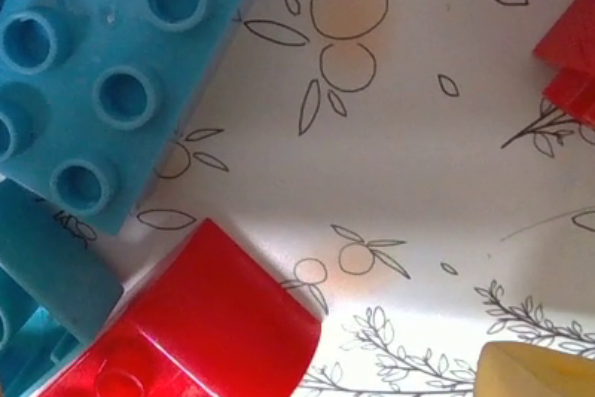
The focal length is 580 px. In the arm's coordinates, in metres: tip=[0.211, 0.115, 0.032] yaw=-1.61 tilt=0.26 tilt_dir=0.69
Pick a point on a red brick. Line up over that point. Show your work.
Red brick: pixel (174, 382)
Where the gripper would land: (246, 340)
Error right in the image ≈ -0.012 m
Error up in the image ≈ -0.006 m
Image right, in the arm's axes = (cos(yaw), sin(yaw)) = (cos(-1.61), sin(-1.61)) = (-0.039, -0.999)
Image up, in the arm's axes = (-sin(yaw), cos(yaw)) = (0.999, -0.039)
Move = error right · image right + error up · image up = -0.012 · (-0.039, -0.999) + (-0.006) · (0.999, -0.039) = (-0.006, 0.012) m
New position = tip + move = (0.211, 0.115) + (-0.006, 0.012) = (0.205, 0.127) m
Length of the move = √((-0.006)² + 0.012²) = 0.013 m
Lined up to begin with (within 0.02 m)? 0.013 < 0.02, so yes
